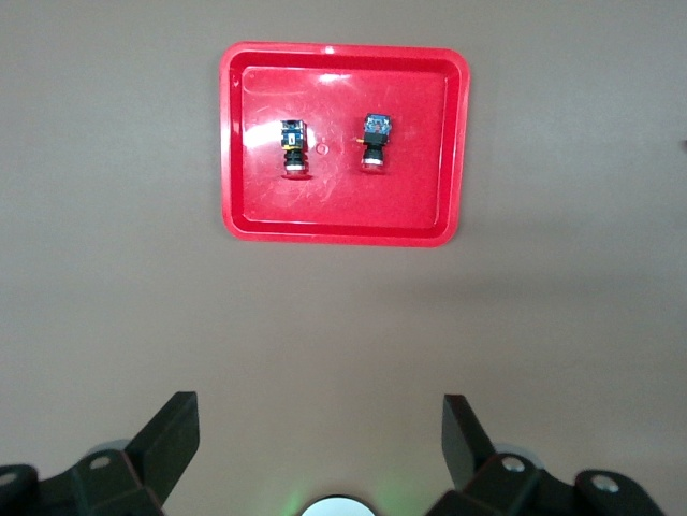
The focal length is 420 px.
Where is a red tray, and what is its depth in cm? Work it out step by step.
Pixel: (325, 86)
Edges: (221, 139), (463, 148)
Apparent size = sqrt((463 - 221)^2 + (148 - 139)^2) = 242 px
True size ≈ 33.2 cm
Depth = focal length * true size / apparent size = 420 * 33.2 / 242 = 57.6 cm
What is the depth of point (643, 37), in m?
0.565
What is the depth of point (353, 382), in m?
0.675
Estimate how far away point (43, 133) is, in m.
0.593
